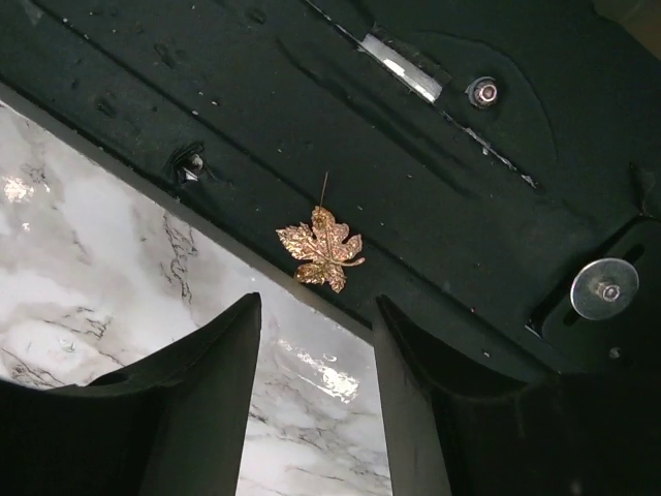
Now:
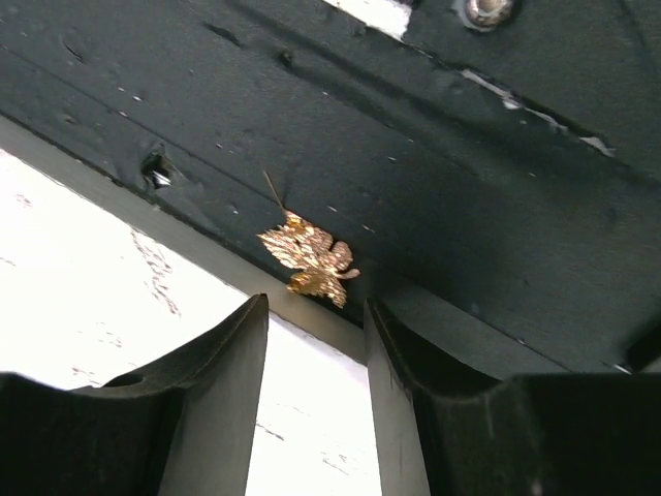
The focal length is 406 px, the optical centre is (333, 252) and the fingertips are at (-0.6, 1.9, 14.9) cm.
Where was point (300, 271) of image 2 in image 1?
[308, 262]
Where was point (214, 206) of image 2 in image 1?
[236, 202]
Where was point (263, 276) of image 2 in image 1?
[271, 266]
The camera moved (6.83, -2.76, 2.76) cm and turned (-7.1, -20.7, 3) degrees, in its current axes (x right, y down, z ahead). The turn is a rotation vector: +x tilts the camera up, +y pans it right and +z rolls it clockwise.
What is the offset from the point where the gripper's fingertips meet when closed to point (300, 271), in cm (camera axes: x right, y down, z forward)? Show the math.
Match in image 1: (308, 262)
Lens distortion: small
Without the rotation = (308, 262) rotated by (7.1, 20.7, -3) degrees = (458, 208)
Disparity in x = 458 - 300 = 158 px
Pixels from centre = 458 - 333 = 125 px
Depth = (focal length * move right - pixels from centre * move ahead) / disparity = (406 * 6.83 - 125 * 2.76) / 158 = (2772.98 - 345) / 158 = 2427.98 / 158 = 15.4 cm
Right of the camera = (x - centre x) * depth / focal length = (300 - 333) * 15.4 / 406 = -1.3 cm
Down from the camera = (y - centre y) * depth / focal length = (271 - 252) * 15.4 / 406 = 0.7 cm
From the fingertips = (right, down, depth) - fingertips = (-1.3, 0.7, 15.4) - (-0.6, 1.9, 14.9) = (-0.7, -1.2, 0.5) cm
Between the fingers? maybe
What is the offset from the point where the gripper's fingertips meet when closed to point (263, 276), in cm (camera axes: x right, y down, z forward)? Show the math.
Match in image 1: (271, 266)
Lens distortion: small
Without the rotation = (271, 266) rotated by (7.1, 20.7, -3) degrees = (419, 214)
Disparity in x = 419 - 263 = 156 px
Pixels from centre = 419 - 333 = 86 px
Depth = (focal length * move right - pixels from centre * move ahead) / disparity = (406 * 6.83 - 86 * 2.76) / 156 = (2772.98 - 237.36) / 156 = 2535.62 / 156 = 16.3 cm
Right of the camera = (x - centre x) * depth / focal length = (263 - 333) * 16.3 / 406 = -2.8 cm
Down from the camera = (y - centre y) * depth / focal length = (276 - 252) * 16.3 / 406 = 1.0 cm
From the fingertips = (right, down, depth) - fingertips = (-2.8, 1.0, 16.3) - (-0.6, 1.9, 14.9) = (-2.2, -0.9, 1.4) cm
Between the fingers? no
